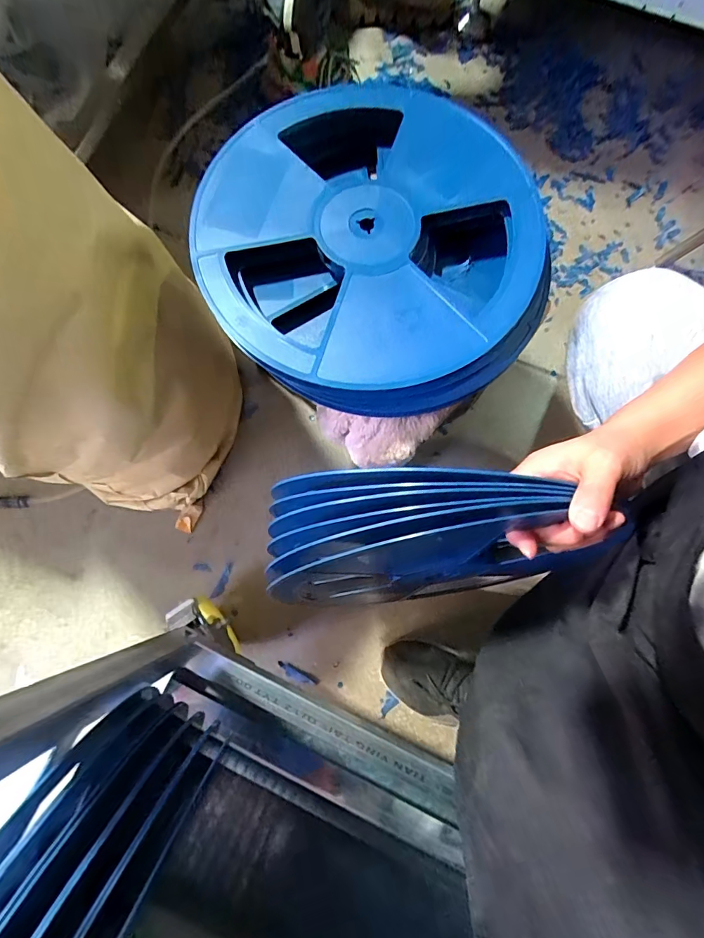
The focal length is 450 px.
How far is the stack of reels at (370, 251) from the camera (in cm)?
44.3
